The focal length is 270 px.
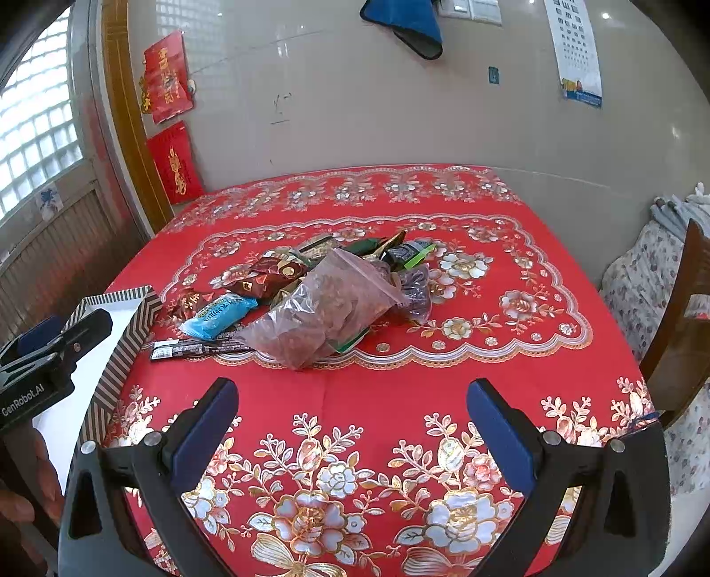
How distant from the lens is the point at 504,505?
125 mm

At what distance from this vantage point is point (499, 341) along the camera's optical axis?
0.227 m

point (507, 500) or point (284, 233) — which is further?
point (284, 233)

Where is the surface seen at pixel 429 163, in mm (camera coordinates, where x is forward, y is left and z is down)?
(628, -201, -355)

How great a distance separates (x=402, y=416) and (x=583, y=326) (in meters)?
0.222

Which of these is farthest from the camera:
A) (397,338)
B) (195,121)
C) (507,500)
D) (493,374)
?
(195,121)

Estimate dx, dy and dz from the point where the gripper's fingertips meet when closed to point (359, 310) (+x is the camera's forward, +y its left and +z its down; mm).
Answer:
(80, -4, -29)

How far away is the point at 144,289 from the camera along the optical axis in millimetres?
300

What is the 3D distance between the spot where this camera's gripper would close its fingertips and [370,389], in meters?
0.092

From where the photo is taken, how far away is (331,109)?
1.821ft

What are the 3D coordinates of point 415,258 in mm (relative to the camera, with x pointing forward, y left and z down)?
(278, -66, -43)

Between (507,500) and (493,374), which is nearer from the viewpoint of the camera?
(507,500)

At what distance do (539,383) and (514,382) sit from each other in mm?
26

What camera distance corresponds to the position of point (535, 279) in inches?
10.93

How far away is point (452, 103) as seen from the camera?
1.675ft

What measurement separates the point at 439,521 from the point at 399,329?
0.569 feet

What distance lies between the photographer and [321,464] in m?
0.171

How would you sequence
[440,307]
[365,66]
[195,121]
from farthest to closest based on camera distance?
[195,121] → [365,66] → [440,307]

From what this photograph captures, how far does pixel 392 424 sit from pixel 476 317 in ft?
0.449

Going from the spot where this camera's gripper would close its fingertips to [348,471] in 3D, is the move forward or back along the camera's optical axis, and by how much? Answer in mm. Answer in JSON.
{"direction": "forward", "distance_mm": 36}

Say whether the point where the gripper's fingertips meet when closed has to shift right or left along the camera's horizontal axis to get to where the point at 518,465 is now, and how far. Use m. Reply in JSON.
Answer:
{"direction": "right", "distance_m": 0.049}

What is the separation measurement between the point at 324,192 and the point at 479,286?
0.381 m

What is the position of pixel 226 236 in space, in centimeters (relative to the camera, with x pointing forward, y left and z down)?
(44.5, 22.4, -11.3)

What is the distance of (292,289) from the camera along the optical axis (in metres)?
0.275

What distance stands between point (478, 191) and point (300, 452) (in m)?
0.529

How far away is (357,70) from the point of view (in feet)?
1.571

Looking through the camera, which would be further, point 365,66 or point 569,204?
point 569,204
